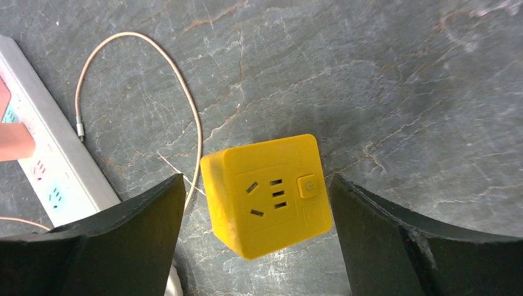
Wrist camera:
the pink charger at (x=16, y=142) axial distance ahead of gripper	11.0 centimetres
the glossy white power strip at (x=75, y=192) L/R of the gripper	left
hand lateral shift for the pink charger at (x=16, y=142)	left 26.9 centimetres
estimated depth of the glossy white power strip at (x=75, y=192)	27.8 centimetres
